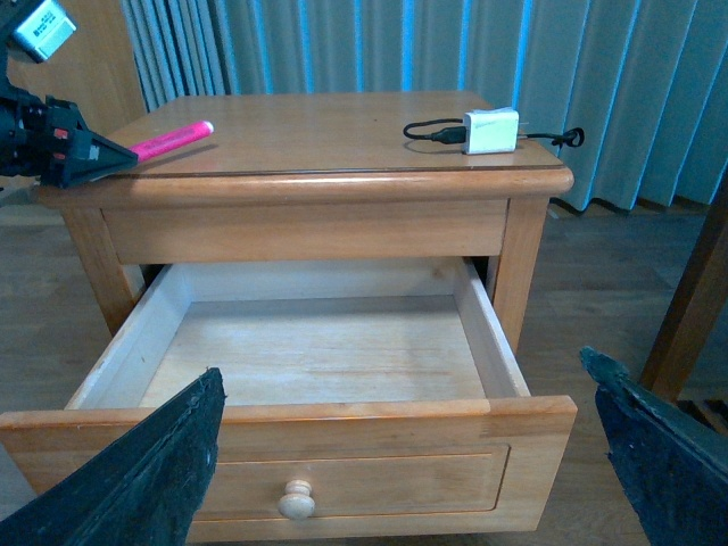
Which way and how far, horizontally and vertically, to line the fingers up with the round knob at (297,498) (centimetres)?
Left: 5.3 cm, then down: 20.4 cm
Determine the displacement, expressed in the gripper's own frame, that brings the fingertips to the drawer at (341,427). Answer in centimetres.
Left: 2.3 cm, then down: 15.2 cm, then forward: 12.2 cm
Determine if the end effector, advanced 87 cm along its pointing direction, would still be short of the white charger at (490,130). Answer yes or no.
No
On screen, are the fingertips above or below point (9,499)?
Above
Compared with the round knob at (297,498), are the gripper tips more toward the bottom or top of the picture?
Top
